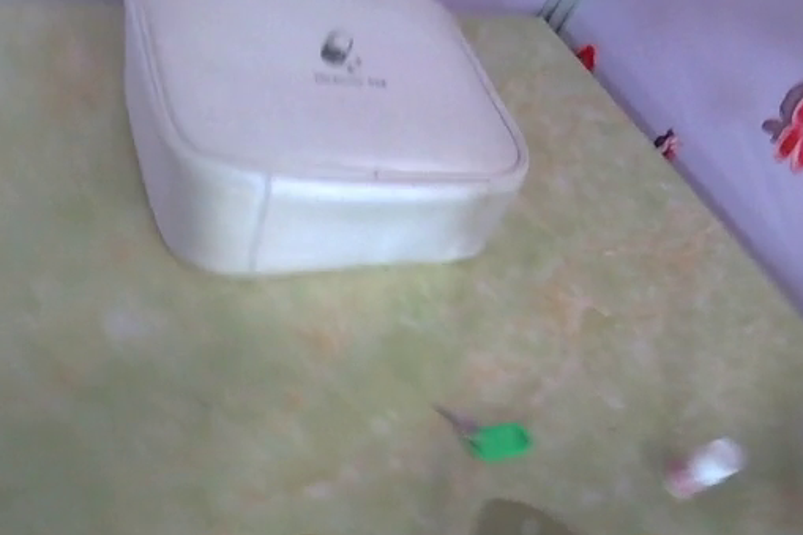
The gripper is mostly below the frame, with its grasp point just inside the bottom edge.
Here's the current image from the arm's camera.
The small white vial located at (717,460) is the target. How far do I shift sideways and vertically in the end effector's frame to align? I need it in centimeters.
Right by 16.8 centimeters and down by 21.5 centimeters.
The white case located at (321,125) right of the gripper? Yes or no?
No.
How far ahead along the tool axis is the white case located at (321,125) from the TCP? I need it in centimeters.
33.1 centimeters.
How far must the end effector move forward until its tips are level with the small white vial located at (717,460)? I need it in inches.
10.6 inches.
